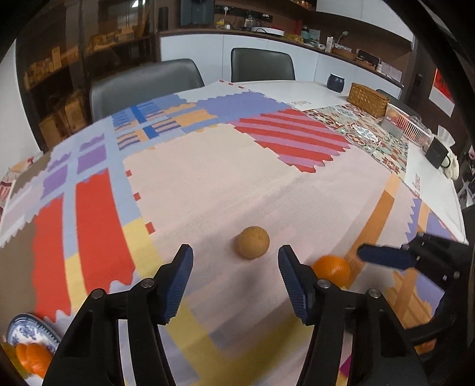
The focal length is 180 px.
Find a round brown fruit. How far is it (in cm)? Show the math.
Position in the image: (253, 242)
Edge pixels: (242, 231), (261, 256)
Size in the image = sqrt((261 - 242)^2 + (256 - 231)^2) = 31 px
True size ≈ 2.5 cm
Depth = focal length * true size / size in the image = 180 * 2.5 / 31 = 14.5 cm
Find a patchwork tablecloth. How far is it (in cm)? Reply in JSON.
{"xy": [208, 178], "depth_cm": 20.8}
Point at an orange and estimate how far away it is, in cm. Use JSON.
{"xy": [331, 270], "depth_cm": 11.5}
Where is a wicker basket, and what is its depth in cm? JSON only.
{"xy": [368, 99], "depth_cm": 49.1}
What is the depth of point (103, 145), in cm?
25.7
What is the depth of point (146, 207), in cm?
17.6
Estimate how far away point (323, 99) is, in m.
0.517
